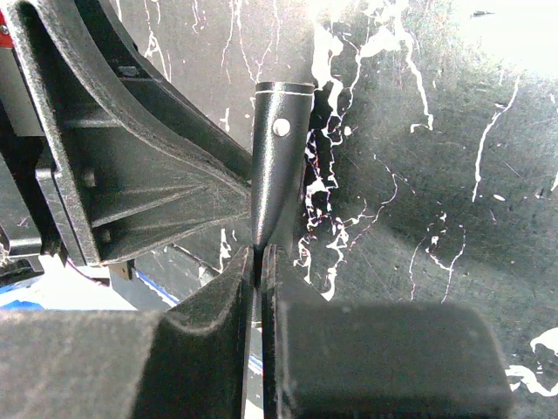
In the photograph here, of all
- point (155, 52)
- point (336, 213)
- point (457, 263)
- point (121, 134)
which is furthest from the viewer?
point (155, 52)

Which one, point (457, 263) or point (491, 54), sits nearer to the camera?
point (491, 54)

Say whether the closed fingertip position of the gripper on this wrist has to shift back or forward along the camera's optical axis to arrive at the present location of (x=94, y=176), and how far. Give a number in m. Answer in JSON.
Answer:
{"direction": "back", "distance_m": 0.022}

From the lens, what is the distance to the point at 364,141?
0.183 m

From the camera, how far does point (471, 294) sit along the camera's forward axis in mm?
174

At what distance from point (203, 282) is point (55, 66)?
0.249m

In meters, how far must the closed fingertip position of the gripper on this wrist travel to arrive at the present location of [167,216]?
0.046

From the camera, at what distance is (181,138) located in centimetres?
13.5

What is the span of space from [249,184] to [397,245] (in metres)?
0.090

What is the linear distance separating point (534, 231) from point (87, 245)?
18.6 centimetres

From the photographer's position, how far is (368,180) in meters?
0.188

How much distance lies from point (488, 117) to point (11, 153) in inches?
7.06

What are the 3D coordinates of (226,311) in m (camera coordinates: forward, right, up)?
(0.076, -0.012, -0.022)

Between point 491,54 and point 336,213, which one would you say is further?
point 336,213

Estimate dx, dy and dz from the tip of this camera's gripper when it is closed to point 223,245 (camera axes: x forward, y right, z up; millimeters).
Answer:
(134, -38, -10)

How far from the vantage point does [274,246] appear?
138 mm

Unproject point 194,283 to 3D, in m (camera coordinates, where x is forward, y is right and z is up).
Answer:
(0.332, -0.082, -0.068)

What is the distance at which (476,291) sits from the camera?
0.172 m

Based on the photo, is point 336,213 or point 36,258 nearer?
point 36,258

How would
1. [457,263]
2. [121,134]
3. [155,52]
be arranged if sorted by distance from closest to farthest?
[121,134]
[457,263]
[155,52]

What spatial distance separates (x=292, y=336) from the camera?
0.039 metres

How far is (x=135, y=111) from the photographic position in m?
0.114

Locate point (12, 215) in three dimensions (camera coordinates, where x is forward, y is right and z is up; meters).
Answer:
(0.114, -0.090, -0.001)

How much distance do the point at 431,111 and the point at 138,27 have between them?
0.753 ft

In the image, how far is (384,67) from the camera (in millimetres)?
165

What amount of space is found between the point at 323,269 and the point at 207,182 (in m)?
0.110

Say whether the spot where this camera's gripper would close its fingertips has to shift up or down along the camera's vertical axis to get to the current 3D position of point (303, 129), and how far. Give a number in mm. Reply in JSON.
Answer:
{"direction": "up", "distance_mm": 49}
